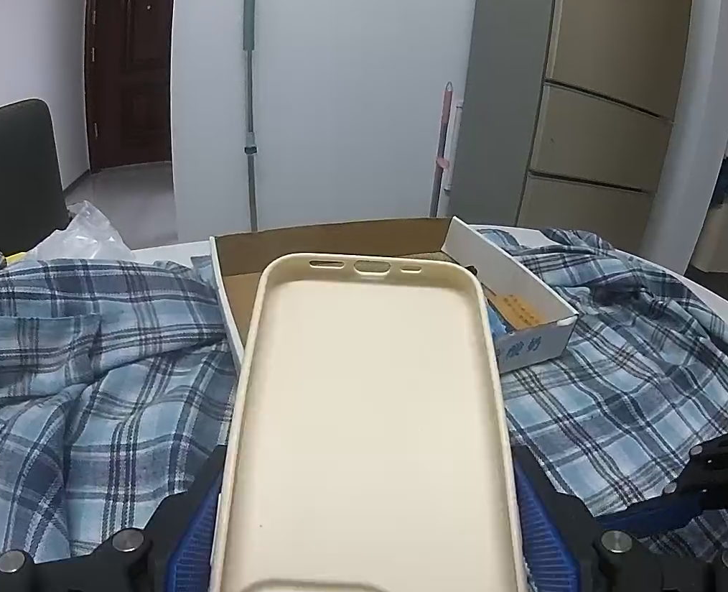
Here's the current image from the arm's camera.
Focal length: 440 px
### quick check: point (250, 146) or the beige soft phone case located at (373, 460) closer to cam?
The beige soft phone case located at (373, 460), by the look of it.

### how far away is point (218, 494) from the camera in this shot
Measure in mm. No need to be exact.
Around 92 millimetres.

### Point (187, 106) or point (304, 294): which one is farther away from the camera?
Looks like point (187, 106).

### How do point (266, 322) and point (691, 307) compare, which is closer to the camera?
Closer: point (266, 322)

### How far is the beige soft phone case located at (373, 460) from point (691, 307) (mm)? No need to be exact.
Approximately 406 millimetres.

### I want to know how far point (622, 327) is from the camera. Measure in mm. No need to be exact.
The depth is 380 millimetres.

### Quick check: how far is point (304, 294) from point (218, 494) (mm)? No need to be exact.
They're about 73 millimetres apart.

